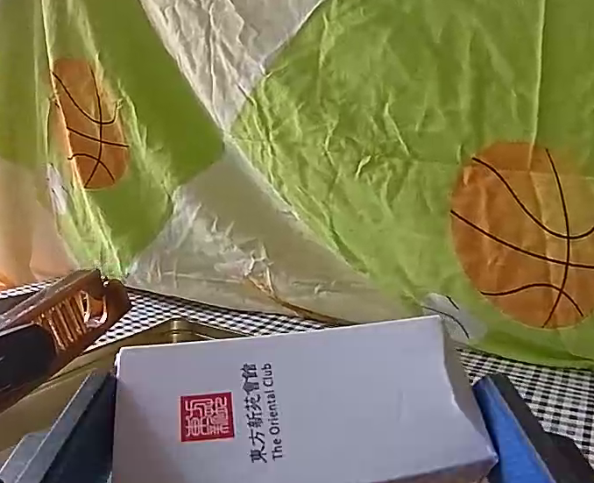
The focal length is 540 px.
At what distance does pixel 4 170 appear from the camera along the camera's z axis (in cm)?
68.9

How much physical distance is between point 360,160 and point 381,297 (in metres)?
0.138

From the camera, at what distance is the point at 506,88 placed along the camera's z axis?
42.4 centimetres

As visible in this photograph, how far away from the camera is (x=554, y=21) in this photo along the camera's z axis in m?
0.396

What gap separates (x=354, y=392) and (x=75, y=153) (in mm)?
602

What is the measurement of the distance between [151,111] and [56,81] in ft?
0.499

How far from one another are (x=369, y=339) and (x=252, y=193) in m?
0.462

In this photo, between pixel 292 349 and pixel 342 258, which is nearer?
pixel 292 349

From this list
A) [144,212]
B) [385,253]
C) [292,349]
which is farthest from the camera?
[144,212]

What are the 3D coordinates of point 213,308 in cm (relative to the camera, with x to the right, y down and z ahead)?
(-9.5, 7.6, 60.6)

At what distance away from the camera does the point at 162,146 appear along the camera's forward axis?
0.590 m

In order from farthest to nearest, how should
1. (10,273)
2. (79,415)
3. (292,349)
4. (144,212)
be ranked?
(10,273) → (144,212) → (292,349) → (79,415)

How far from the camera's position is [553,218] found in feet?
1.392

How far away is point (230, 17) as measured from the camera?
51.5 cm

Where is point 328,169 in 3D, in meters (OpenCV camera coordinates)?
(0.030, -0.068, 0.507)

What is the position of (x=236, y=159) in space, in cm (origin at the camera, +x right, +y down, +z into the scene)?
(-6.4, -8.8, 56.8)

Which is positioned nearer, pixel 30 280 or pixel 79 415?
pixel 79 415

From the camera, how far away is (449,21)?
1.420 ft

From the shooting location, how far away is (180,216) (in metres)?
0.600

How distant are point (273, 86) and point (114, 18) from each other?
0.810ft

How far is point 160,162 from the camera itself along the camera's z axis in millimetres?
592

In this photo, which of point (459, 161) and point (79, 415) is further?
point (459, 161)
